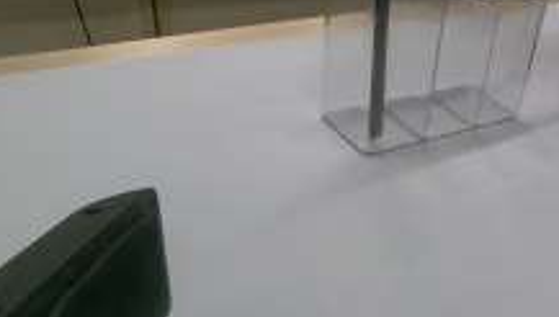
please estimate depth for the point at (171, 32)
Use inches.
63.2
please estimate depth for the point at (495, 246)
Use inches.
10.1
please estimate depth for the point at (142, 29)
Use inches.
61.3
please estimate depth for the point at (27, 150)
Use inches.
13.2
